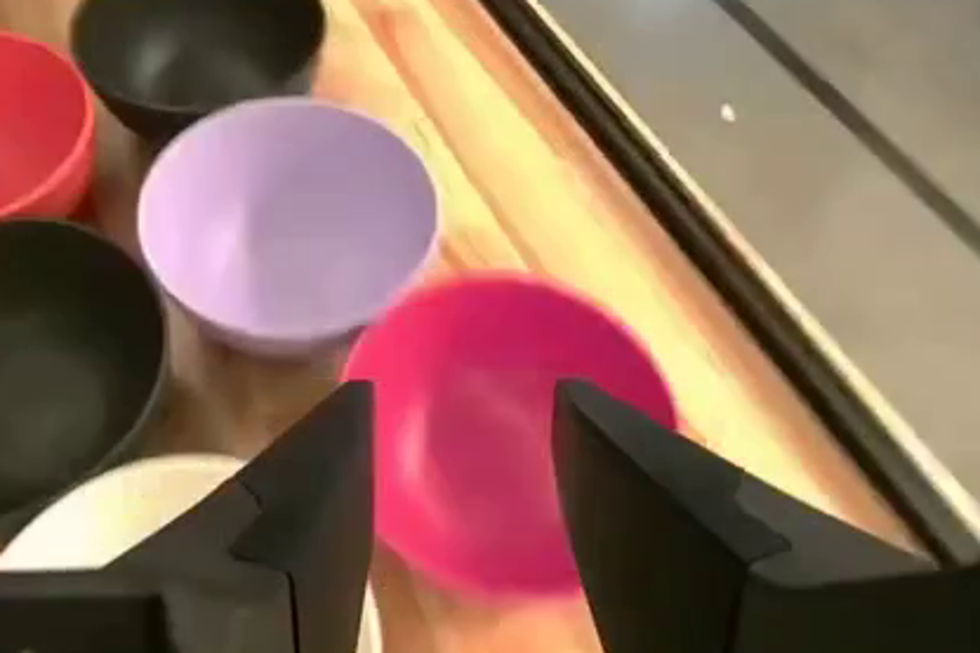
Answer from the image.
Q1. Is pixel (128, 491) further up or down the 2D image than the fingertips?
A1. down

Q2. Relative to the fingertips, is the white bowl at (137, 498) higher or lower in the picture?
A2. lower

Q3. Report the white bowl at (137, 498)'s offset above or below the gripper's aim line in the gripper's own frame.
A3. 5.3 inches down

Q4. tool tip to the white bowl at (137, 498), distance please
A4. 9.5 inches

